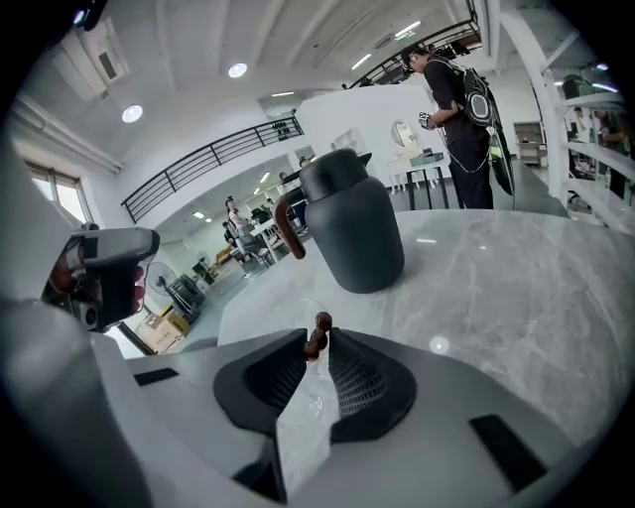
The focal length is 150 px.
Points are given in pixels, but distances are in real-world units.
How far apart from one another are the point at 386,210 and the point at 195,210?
573.1 cm

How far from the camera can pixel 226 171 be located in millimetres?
3446

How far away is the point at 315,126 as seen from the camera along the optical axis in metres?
3.73

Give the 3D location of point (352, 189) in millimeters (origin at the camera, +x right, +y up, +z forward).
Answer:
(40, 78, 168)

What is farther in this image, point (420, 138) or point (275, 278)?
point (420, 138)

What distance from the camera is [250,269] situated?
3.41m

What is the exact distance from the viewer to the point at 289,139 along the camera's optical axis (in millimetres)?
4106

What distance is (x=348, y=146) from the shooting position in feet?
11.14

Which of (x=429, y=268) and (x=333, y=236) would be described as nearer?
(x=333, y=236)

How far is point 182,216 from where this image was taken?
3539 millimetres

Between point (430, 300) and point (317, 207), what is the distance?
19.5cm

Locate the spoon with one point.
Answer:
[317,334]

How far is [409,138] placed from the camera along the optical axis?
231.6 centimetres

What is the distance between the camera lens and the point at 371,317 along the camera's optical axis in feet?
0.66

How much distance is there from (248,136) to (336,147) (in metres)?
2.71

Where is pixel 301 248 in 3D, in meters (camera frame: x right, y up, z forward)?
(-0.031, 0.010, 0.250)

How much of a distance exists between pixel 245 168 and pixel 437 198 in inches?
182.90

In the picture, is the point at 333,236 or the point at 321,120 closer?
the point at 333,236
